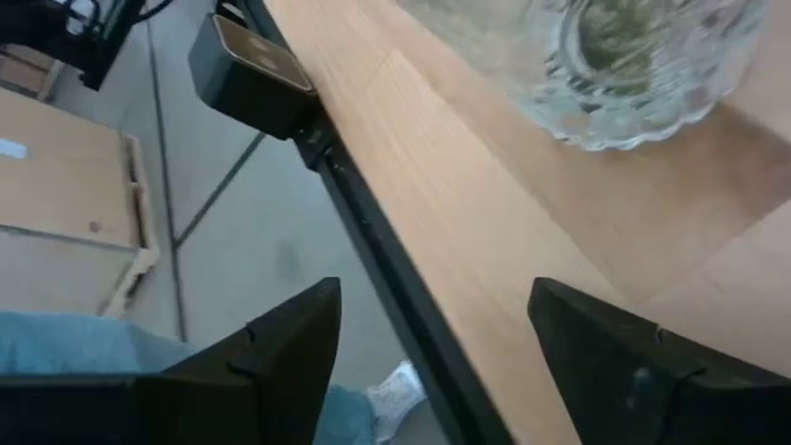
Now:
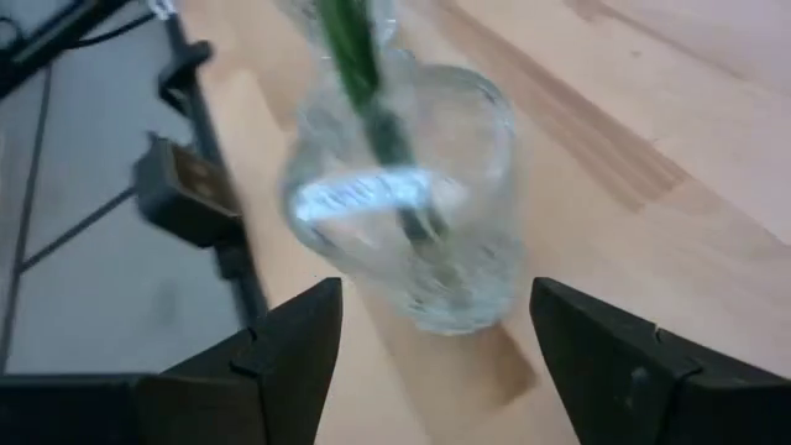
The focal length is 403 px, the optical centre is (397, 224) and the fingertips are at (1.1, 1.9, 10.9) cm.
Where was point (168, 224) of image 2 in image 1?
[233, 112]
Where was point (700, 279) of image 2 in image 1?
out of view
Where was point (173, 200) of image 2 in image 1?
[229, 71]
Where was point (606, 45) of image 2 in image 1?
out of view
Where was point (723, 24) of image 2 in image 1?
out of view
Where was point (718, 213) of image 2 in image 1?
out of view
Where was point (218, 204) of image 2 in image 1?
[284, 77]
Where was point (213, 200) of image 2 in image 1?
[279, 74]
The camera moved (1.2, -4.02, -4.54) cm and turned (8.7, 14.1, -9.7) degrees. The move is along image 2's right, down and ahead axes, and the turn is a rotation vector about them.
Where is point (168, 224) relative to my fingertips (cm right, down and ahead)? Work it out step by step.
Match in image 1: (233, 112)
Lens distortion: small
Corrected for the turn = (233, 112) rotated by (-8.7, -14.1, 9.7) degrees = (131, 128)
Shift in y = 128 - 224 = -96 px
Pixels from centre = 128 - 224 = -96 px
Depth = (focal length * move down - pixels from centre * move ahead) / shift = (403 * (-4.02) - (-96) * (-4.54)) / (-96) = (-1620.06 - 435.84) / (-96) = -2055.9 / (-96) = 21.4 cm
Right of the camera = (x - centre x) * depth / focal length = (168 - 397) * 21.4 / 403 = -12.2 cm
Down from the camera = (y - centre y) * depth / focal length = (224 - 224) * 21.4 / 403 = 0.0 cm
From the fingertips = (right, down, depth) - fingertips = (-12.2, 0.0, 21.4) - (1.1, 1.9, 10.9) = (-13.3, -1.9, 10.5) cm
Is that point where the fingertips would close? no
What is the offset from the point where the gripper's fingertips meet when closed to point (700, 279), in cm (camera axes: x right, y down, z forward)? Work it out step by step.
Match in image 1: out of view, so can't triangulate
Depth by eye: about 14.0 cm
Right of the camera = (x - centre x) * depth / focal length = (700 - 397) * 14.0 / 403 = 10.5 cm
Down from the camera = (y - centre y) * depth / focal length = (279 - 224) * 14.0 / 403 = 1.9 cm
From the fingertips = (right, down, depth) - fingertips = (10.5, 1.9, 14.0) - (1.1, 1.9, 10.9) = (9.4, 0.0, 3.1) cm
Is that point where the fingertips would close? no
